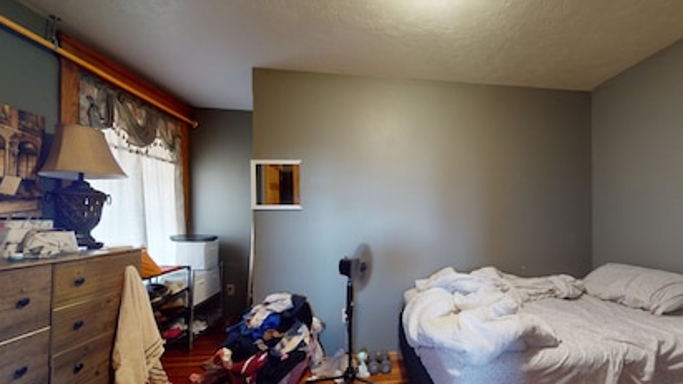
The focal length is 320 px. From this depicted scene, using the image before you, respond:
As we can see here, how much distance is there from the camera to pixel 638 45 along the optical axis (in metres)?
1.92

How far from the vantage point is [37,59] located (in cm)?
243

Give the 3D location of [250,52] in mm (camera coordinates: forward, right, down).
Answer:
(2648, -593, -1015)

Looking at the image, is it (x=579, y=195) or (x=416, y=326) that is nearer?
(x=416, y=326)

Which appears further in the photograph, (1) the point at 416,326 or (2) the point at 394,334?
(2) the point at 394,334

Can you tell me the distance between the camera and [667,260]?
70.2 inches

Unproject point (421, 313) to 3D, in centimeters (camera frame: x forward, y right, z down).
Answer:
(160, 46, 66)

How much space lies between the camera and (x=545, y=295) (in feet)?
6.62

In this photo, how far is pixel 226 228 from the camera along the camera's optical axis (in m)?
3.95

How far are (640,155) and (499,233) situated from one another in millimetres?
1257

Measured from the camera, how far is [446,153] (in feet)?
8.89

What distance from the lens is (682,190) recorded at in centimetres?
171

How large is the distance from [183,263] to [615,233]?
4007 millimetres

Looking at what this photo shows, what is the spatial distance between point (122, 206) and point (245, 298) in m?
1.54

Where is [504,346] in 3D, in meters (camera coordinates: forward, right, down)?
(1.14, 0.69, 0.64)

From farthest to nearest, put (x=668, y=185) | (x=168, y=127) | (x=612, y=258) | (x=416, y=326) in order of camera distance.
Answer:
(x=168, y=127), (x=612, y=258), (x=668, y=185), (x=416, y=326)

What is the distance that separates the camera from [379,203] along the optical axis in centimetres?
275

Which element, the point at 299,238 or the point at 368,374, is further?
the point at 299,238

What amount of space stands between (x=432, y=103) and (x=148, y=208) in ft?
9.19

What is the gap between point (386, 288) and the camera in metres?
2.67

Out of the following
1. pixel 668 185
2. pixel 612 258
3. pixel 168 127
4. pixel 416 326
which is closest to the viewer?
pixel 416 326

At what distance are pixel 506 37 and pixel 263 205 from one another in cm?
225

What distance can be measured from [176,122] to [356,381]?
3.14m
